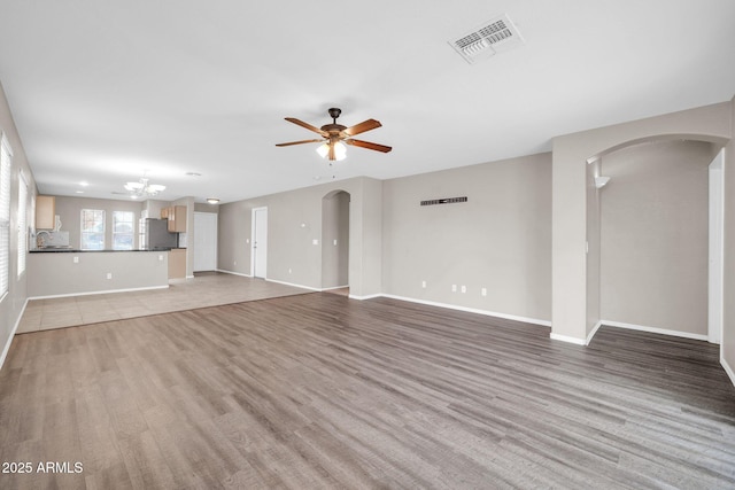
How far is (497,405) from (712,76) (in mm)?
3104

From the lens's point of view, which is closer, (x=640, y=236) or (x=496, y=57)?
(x=496, y=57)

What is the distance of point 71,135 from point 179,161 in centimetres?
141

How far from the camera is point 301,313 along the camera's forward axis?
17.3ft

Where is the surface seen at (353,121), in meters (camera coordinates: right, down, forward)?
(-0.16, -1.37, 3.52)

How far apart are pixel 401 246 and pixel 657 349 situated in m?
4.11

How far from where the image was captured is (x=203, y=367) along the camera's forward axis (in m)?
3.03

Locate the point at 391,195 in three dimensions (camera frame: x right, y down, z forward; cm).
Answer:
(50, -105, 679)

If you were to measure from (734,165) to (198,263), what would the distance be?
484 inches

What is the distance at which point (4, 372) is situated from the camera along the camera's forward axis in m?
2.86

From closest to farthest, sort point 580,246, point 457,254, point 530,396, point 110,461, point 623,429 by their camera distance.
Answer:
point 110,461 < point 623,429 < point 530,396 < point 580,246 < point 457,254

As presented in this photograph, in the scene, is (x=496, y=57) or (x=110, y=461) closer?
(x=110, y=461)

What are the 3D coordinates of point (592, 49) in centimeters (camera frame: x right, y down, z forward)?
(157, -136, 222)

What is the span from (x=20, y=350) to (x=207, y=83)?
351 centimetres

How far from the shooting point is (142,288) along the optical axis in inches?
294

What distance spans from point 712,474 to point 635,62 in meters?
2.69

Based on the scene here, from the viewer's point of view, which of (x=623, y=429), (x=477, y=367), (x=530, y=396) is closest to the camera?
(x=623, y=429)

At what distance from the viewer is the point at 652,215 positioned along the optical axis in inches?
167

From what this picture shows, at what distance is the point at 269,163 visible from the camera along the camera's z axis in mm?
5461

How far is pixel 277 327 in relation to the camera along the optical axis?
4.45 metres

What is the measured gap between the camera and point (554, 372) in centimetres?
301

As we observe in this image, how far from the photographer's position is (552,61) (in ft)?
7.79
